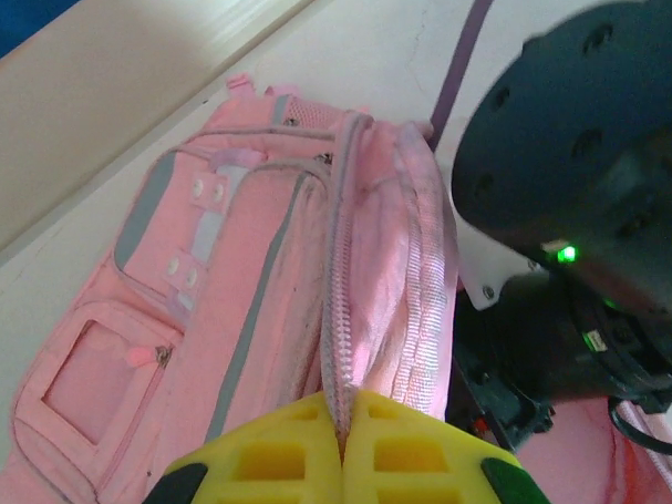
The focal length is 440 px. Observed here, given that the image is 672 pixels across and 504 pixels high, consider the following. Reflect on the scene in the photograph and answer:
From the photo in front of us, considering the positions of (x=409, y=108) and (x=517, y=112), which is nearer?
(x=517, y=112)

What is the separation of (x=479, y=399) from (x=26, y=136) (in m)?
0.474

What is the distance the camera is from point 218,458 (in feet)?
0.213

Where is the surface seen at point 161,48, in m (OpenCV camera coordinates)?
(-0.183, -0.213, 0.452)

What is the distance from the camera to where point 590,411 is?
28.1 cm

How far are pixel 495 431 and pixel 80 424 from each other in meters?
0.303

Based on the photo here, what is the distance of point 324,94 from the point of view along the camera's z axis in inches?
17.53

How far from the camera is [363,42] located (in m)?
0.462

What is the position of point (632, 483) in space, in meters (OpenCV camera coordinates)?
(0.180, 0.140, 0.260)

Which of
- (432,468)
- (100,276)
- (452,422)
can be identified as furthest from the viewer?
(100,276)

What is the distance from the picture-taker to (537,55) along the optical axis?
0.106m

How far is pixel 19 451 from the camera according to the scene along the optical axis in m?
0.331

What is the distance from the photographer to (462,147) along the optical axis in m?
0.124

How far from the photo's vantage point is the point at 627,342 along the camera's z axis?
0.460 ft

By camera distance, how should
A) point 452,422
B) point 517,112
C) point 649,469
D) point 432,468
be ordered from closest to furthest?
point 432,468
point 517,112
point 452,422
point 649,469

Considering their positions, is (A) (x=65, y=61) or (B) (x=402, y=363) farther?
(A) (x=65, y=61)

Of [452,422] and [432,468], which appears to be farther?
[452,422]

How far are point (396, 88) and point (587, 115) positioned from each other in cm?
36.8

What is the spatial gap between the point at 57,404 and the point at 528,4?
0.561m

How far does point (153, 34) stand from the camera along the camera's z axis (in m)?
0.437

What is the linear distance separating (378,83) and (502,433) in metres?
0.363

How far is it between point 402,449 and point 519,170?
0.219 feet

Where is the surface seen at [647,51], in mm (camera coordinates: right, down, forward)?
(58, -37, 80)
